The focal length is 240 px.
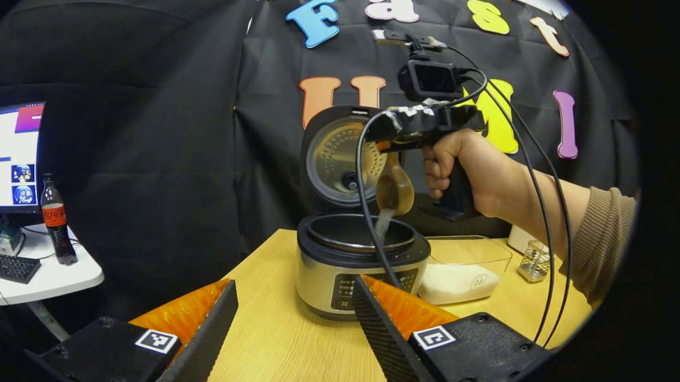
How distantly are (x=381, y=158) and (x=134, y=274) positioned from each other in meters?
0.925

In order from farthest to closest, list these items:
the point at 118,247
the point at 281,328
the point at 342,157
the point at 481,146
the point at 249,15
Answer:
the point at 249,15 > the point at 118,247 > the point at 342,157 > the point at 281,328 > the point at 481,146

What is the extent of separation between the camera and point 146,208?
593mm

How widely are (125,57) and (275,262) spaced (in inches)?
35.00

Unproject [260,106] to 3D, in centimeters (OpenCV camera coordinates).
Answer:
(-29.3, -37.0, 80.5)

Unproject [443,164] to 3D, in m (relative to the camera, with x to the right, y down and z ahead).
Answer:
(0.109, -0.030, 0.227)

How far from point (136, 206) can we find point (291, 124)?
2.141 feet

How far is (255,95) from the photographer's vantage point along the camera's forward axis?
806 mm

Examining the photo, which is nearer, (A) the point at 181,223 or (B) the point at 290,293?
(B) the point at 290,293

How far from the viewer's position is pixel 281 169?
83.8 centimetres

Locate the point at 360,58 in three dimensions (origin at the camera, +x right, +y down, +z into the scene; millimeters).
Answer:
(100, -552, 739)

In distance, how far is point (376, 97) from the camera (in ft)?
2.432

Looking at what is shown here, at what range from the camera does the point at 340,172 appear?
0.470 meters

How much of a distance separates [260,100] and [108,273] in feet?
3.167

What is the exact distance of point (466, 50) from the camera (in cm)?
60.7

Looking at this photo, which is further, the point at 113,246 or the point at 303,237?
the point at 113,246

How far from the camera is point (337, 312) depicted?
285 millimetres

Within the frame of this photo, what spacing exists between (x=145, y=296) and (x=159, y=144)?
0.682 meters

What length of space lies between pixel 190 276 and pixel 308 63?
3.567 ft

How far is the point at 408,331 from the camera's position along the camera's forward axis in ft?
0.278

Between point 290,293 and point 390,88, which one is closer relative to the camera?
point 290,293

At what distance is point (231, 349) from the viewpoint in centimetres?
21.0

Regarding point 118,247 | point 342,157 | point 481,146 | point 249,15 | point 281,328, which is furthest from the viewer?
point 249,15
